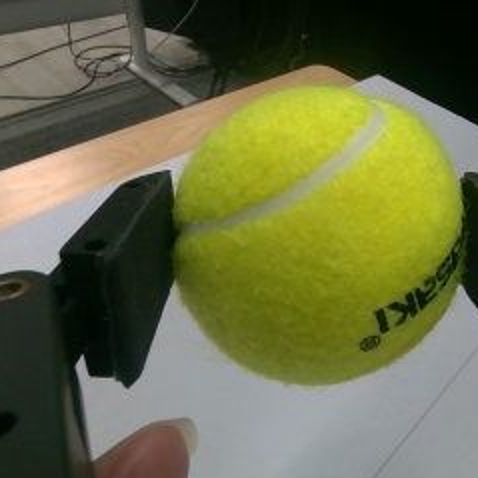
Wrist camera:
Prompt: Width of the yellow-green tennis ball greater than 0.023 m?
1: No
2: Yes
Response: 2

